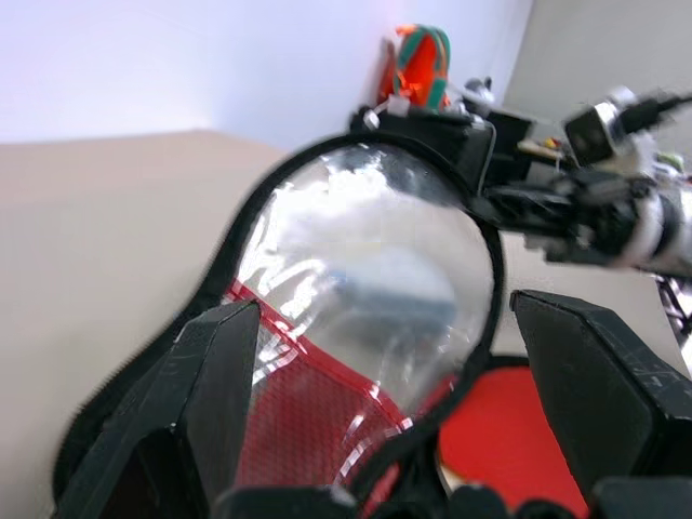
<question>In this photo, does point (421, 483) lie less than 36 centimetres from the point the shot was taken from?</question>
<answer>yes</answer>
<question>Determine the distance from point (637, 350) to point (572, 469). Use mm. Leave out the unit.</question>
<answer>27</answer>
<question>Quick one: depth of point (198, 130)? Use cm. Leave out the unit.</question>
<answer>78.0</answer>
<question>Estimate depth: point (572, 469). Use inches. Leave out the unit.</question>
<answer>3.1</answer>
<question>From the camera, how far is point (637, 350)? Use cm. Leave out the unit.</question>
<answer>6.9</answer>
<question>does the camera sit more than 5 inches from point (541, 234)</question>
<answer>yes</answer>
